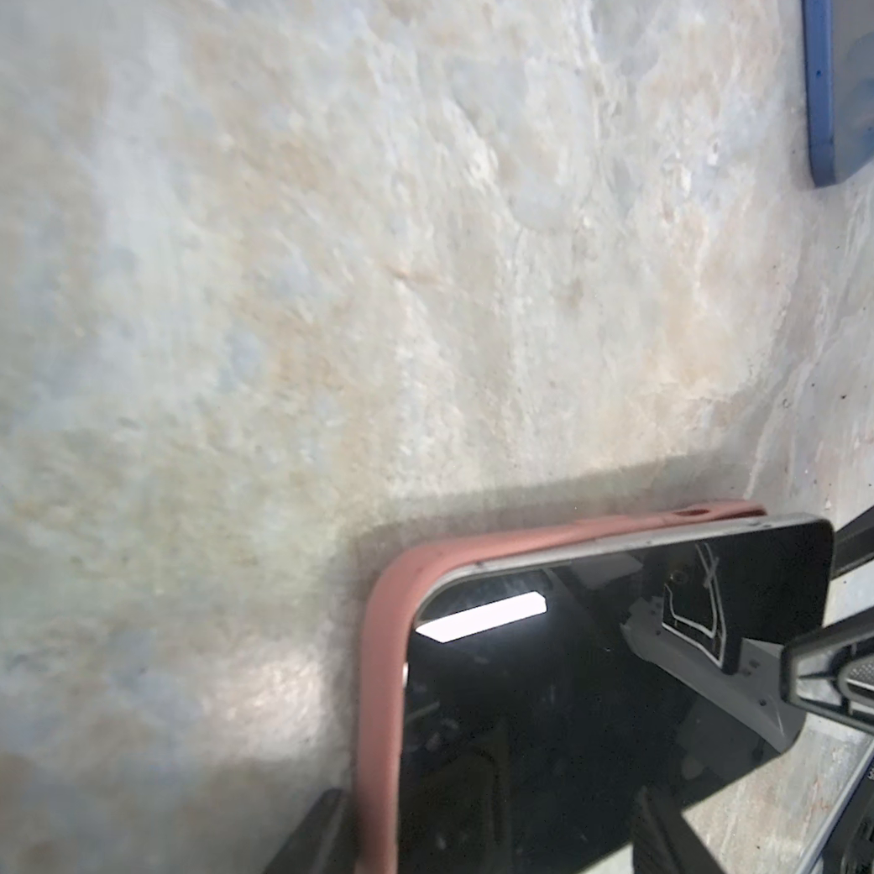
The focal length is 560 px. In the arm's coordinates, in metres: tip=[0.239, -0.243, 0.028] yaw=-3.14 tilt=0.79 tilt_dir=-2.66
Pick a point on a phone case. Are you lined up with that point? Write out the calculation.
Phone case: at (377, 676)
Where the gripper would land if it went straight down: (459, 800)
Error right in the image ≈ -0.013 m
Error up in the image ≈ 0.024 m
Image right, in the arm's axes = (cos(yaw), sin(yaw)) = (cos(-3.14), sin(-3.14)) = (-1.000, -0.002)
Image up, in the arm's axes = (-sin(yaw), cos(yaw)) = (0.002, -1.000)
Move = error right · image right + error up · image up = -0.013 · (-1.000, -0.002) + 0.024 · (0.002, -1.000) = (0.013, -0.024) m
Target = tip + move = (0.239, -0.243) + (0.013, -0.024) = (0.252, -0.267) m
Distance to move = √(0.013² + (-0.024)²) = 0.027 m
Lined up (within 0.02 m)? 0.027 ≥ 0.02, so no
